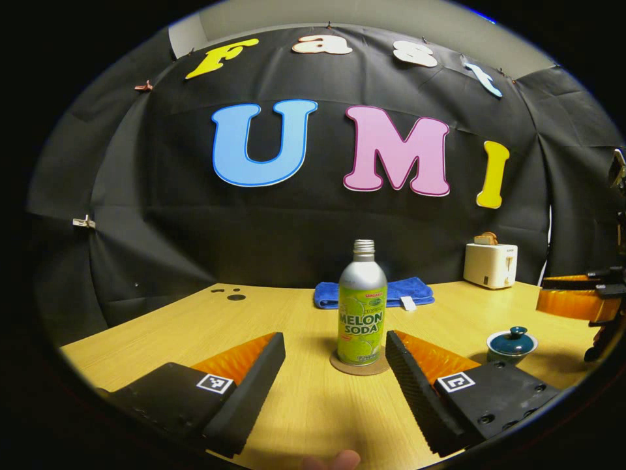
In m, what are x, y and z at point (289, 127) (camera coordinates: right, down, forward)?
(-0.073, -0.343, 0.516)

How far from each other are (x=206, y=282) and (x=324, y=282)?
390 mm

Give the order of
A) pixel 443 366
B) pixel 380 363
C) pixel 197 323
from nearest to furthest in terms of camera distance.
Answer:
1. pixel 443 366
2. pixel 380 363
3. pixel 197 323

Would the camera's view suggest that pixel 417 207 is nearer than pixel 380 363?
No

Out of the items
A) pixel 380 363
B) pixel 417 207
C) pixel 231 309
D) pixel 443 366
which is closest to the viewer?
pixel 443 366

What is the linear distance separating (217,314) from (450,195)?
735mm

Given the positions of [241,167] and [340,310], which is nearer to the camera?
[340,310]

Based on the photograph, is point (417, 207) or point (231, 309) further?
point (417, 207)

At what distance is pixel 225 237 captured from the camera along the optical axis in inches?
22.87

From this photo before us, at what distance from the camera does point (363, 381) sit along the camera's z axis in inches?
7.42

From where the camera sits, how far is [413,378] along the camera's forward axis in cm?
7.4

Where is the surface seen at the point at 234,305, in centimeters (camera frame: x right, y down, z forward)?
(-19.8, 19.3, 46.4)

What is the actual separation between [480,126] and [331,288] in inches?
33.61

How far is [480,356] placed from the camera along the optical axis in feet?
0.570

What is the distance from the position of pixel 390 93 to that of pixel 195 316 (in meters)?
0.894

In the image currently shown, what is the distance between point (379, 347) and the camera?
22.8 cm

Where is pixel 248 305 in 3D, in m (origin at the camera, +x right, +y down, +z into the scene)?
(-0.164, 0.194, 0.473)

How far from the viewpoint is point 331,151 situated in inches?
20.89

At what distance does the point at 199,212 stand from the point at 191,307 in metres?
0.311

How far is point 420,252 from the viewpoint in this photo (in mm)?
567

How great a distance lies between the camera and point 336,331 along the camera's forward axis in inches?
13.42

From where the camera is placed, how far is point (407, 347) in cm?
10.7

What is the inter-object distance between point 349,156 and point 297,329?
1.629 ft
